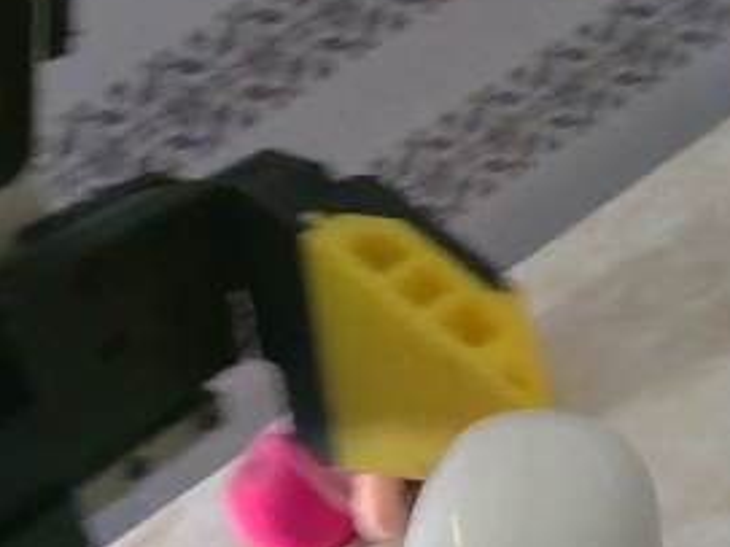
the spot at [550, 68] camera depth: 0.778 meters
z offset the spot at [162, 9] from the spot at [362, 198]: 0.486 meters
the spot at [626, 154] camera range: 0.808 meters
